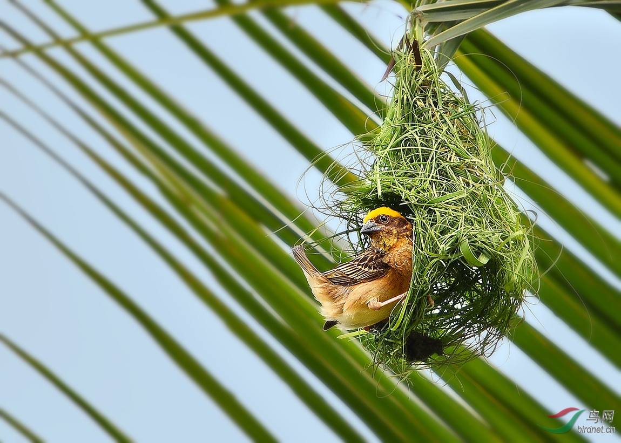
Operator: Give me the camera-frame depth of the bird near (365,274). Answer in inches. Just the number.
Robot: 22.8
